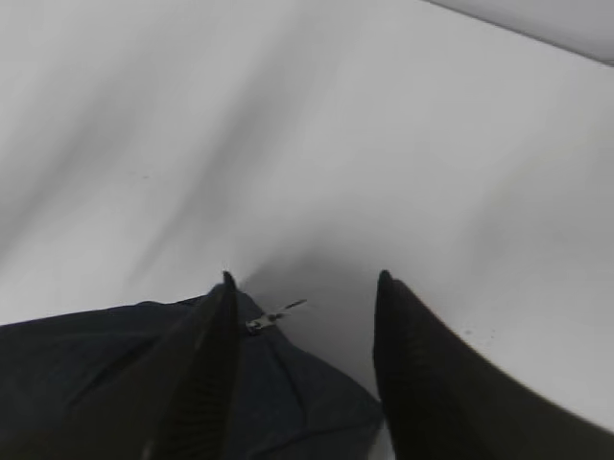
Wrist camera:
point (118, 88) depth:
45 cm
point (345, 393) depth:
28 cm
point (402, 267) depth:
29 cm
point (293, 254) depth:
33 cm
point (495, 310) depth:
26 cm
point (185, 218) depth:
38 cm
